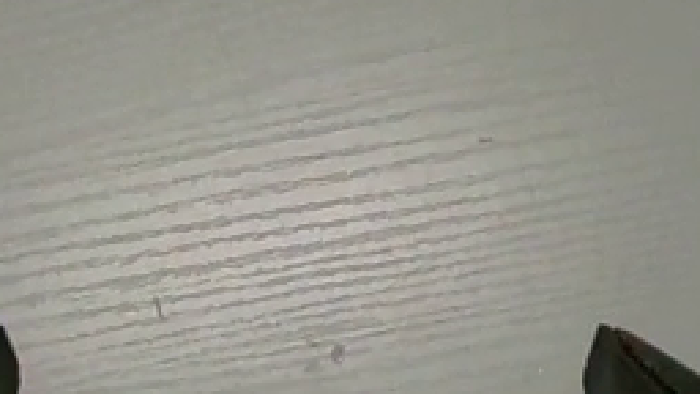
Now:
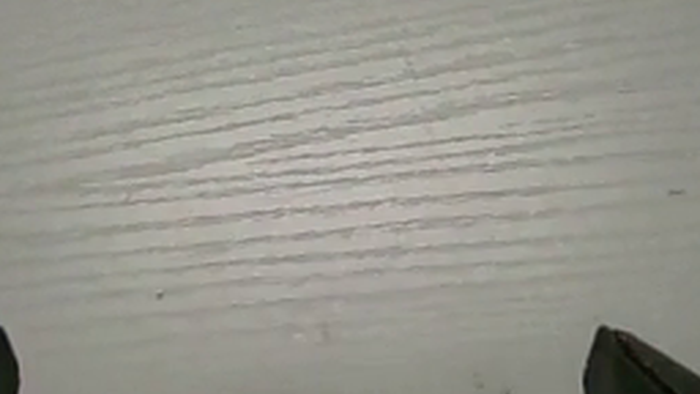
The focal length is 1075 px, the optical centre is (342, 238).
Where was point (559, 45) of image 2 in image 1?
[363, 11]
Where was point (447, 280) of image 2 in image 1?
[273, 245]
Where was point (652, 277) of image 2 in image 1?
[470, 224]
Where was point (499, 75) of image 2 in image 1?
[308, 44]
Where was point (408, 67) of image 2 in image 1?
[221, 44]
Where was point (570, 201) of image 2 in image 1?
[386, 158]
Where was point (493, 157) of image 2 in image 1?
[309, 123]
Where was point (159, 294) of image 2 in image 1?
out of view
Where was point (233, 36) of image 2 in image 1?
[51, 30]
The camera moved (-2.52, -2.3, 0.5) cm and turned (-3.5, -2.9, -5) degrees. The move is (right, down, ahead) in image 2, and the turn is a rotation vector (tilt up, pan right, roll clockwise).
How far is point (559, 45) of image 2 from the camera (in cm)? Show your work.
Match in image 1: (363, 11)
Lens distortion: small
Without the rotation = (363, 11) rotated by (3.5, 2.9, 5) degrees = (441, -54)
Disparity in x = 441 - 559 = -118 px
Pixels from centre = 441 - 342 = 99 px
Depth = (focal length × move right - pixels from centre × move ahead) / disparity = (1075 × (-2.52) - 99 × 0.5) / (-118) = (-2709 - 49.5) / (-118) = -2758.5 / (-118) = 23.4 cm
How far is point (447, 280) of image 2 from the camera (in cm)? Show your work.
Match in image 1: (273, 245)
Lens distortion: small
Without the rotation = (273, 245) rotated by (3.5, 2.9, 5) degrees = (330, 176)
Disparity in x = 330 - 447 = -117 px
Pixels from centre = 330 - 342 = -12 px
Depth = (focal length × move right - pixels from centre × move ahead) / disparity = (1075 × (-2.52) - (-12) × 0.5) / (-117) = (-2709 - (-6)) / (-117) = -2703 / (-117) = 23.1 cm
